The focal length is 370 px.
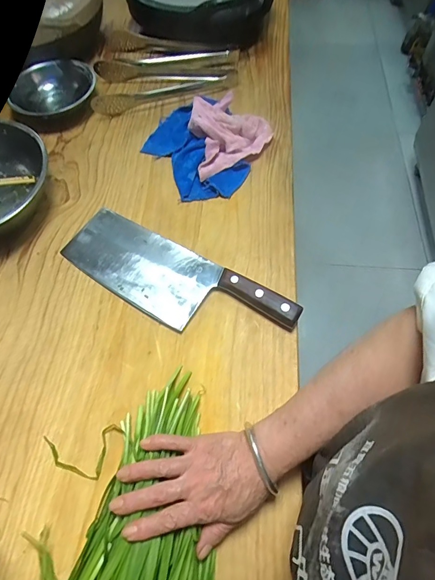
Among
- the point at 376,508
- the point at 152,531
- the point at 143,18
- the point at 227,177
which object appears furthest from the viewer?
the point at 143,18

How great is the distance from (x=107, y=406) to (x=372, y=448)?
301mm

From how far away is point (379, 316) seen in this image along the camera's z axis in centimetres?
172.6

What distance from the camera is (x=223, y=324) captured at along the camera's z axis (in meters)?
0.487

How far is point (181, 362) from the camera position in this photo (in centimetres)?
46.6

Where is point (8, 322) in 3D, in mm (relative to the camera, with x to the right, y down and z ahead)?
(-284, 44, 498)

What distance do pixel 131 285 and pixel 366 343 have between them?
1.026 ft

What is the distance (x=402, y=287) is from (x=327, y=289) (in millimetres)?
310

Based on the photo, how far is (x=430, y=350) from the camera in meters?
0.292

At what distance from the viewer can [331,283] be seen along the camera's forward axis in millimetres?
1626

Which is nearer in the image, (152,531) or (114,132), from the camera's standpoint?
(152,531)

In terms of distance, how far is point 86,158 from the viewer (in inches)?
25.09

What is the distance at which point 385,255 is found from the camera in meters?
1.529

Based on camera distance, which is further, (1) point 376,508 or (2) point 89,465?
(2) point 89,465

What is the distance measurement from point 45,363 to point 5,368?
0.166 feet

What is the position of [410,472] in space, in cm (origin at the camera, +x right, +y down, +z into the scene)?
(10.3, 9.8, 20.5)

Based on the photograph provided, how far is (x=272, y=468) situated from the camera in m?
0.351

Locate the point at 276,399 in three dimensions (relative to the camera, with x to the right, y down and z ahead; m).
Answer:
(0.069, 0.128, 0.440)

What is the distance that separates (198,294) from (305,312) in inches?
52.41

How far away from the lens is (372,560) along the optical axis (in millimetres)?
210

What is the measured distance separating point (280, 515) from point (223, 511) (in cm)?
7.2

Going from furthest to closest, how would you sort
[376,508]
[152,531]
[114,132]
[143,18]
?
[143,18], [114,132], [152,531], [376,508]

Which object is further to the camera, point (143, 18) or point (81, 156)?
point (143, 18)
